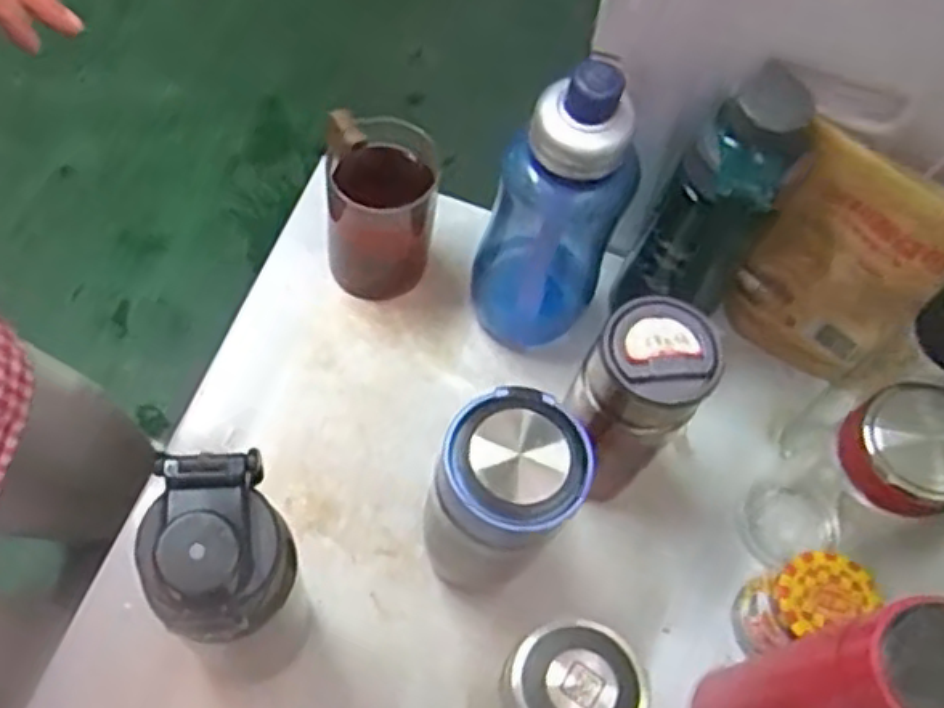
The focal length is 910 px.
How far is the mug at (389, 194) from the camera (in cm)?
67.2
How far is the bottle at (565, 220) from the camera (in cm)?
59.4
